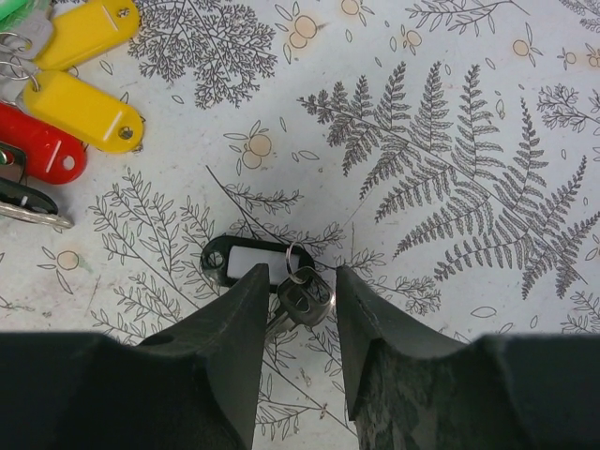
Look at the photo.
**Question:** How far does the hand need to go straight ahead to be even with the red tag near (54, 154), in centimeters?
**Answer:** Measured along the approach axis, the fingertips are short of the red tag near (54, 154) by 4 centimeters.

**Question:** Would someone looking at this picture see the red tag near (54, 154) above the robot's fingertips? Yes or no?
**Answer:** Yes.

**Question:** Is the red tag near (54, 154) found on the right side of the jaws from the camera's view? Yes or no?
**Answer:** no

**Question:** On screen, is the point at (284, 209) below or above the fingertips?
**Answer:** In the 2D image, the point at (284, 209) is above the fingertips.

